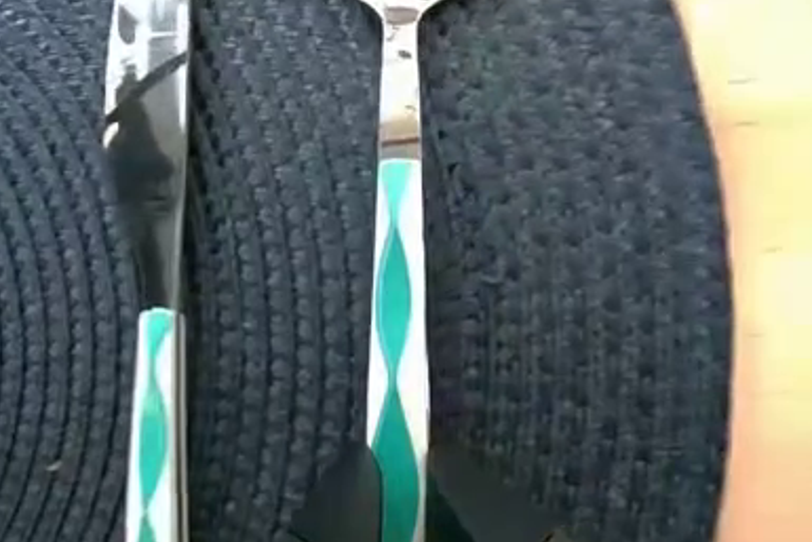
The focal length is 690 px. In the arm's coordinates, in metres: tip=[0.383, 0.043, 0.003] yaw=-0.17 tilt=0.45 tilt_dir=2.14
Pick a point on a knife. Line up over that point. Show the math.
Knife: at (146, 110)
Where the gripper would land: (426, 474)
Error right in the picture ≈ -0.054 m
Error up in the picture ≈ 0.067 m
Picture right, in the arm's axes = (cos(yaw), sin(yaw)) = (cos(-0.17), sin(-0.17)) = (0.986, -0.169)
Picture up, in the arm's axes = (-sin(yaw), cos(yaw)) = (0.169, 0.986)
Move = error right · picture right + error up · picture up = -0.054 · (0.986, -0.169) + 0.067 · (0.169, 0.986) = (-0.042, 0.075) m
Target = tip + move = (0.383, 0.043) + (-0.042, 0.075) = (0.341, 0.118) m
Distance to move = √((-0.042)² + 0.075²) = 0.086 m
Lined up before the move (within 0.02 m)? 0.086 ≥ 0.02, so no
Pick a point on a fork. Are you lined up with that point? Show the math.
Fork: at (399, 353)
Where the gripper would land: (426, 474)
Error right in the picture ≈ -0.005 m
Error up in the picture ≈ 0.021 m
Picture right, in the arm's axes = (cos(yaw), sin(yaw)) = (cos(-0.17), sin(-0.17)) = (0.986, -0.169)
Picture up, in the arm's axes = (-sin(yaw), cos(yaw)) = (0.169, 0.986)
Move = error right · picture right + error up · picture up = -0.005 · (0.986, -0.169) + 0.021 · (0.169, 0.986) = (-0.001, 0.022) m
Target = tip + move = (0.383, 0.043) + (-0.001, 0.022) = (0.382, 0.065) m
Distance to move = √((-0.001)² + 0.022²) = 0.022 m
Lined up (within 0.02 m)? 0.022 ≥ 0.02, so no
